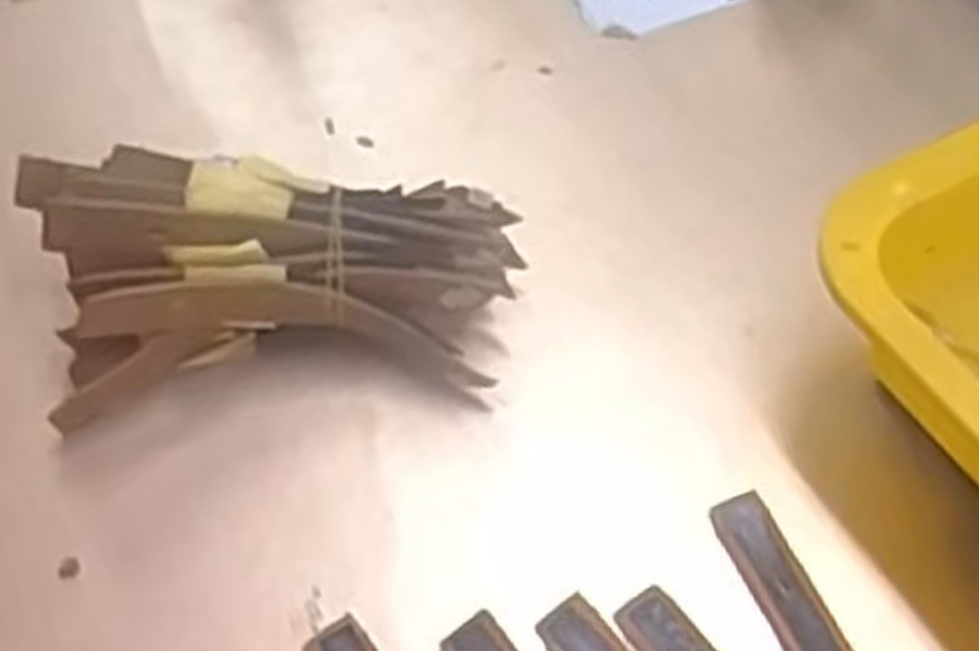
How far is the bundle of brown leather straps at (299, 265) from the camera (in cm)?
40.3
